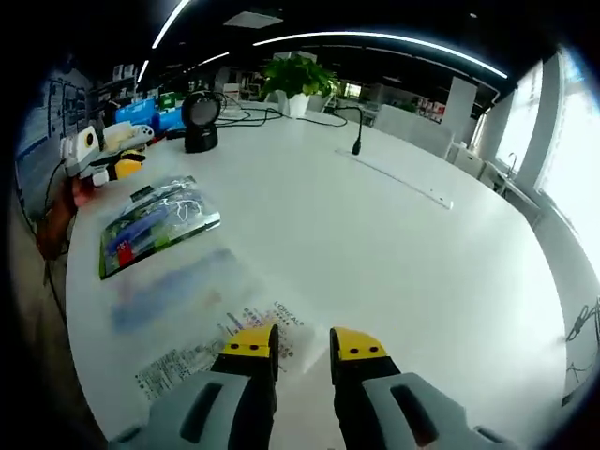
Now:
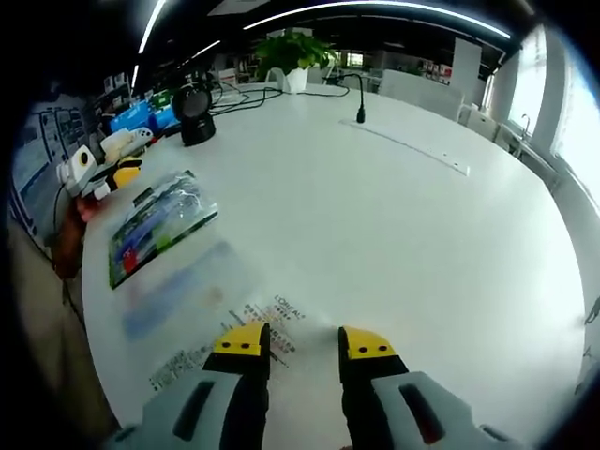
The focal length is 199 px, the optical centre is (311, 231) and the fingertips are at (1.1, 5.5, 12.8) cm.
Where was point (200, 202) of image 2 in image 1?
[201, 208]
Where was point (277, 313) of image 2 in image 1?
[276, 318]
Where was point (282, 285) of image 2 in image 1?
[280, 292]
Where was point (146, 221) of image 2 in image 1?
[145, 218]
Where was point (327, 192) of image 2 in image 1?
[322, 215]
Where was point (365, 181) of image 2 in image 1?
[356, 208]
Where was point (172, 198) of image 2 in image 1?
[174, 200]
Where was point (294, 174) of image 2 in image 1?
[292, 195]
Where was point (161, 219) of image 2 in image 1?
[161, 219]
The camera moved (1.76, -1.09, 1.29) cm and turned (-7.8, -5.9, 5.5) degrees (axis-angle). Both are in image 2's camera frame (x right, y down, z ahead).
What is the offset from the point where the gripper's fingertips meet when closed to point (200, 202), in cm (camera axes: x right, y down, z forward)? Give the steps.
Same point in image 1: (201, 208)
Lens distortion: too large to triangulate
Estimated depth: about 19.2 cm
Right of the camera: about -12.2 cm
Down from the camera: about -3.2 cm
From the fingertips = (right, down, depth) - fingertips = (-12.2, -3.2, 19.2) - (1.1, 5.5, 12.8) = (-13.3, -8.7, 6.4) cm
Between the fingers? no
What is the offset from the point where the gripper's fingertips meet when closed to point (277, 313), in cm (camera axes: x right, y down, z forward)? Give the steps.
Same point in image 1: (276, 318)
Lens distortion: small
Corrected for the turn = (276, 318) rotated by (7.8, 5.9, -5.5) degrees = (305, 288)
Disparity in x = 305 - 277 = 28 px
Pixels from centre = 305 - 311 = -6 px
Depth = (focal length * move right - pixels from centre * move ahead) / disparity = (199 * 1.76 - (-6) * 1.29) / 28 = (350.24 - (-7.74)) / 28 = 357.98 / 28 = 12.8 cm
Right of the camera: about -2.3 cm
Down from the camera: about 5.6 cm
From the fingertips = (right, down, depth) - fingertips = (-2.3, 5.6, 12.8) - (1.1, 5.5, 12.8) = (-3.4, 0.1, 0.0) cm
Between the fingers? maybe
